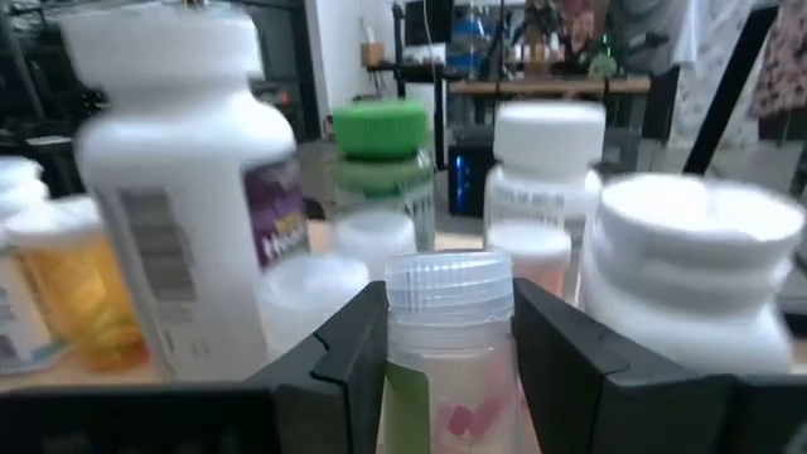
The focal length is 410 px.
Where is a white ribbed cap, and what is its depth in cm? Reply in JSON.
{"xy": [449, 288], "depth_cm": 9.4}
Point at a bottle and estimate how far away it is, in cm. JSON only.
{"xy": [189, 165], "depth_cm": 11.2}
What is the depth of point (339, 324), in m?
0.078
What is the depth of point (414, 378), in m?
0.096
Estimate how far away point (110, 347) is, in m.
0.170
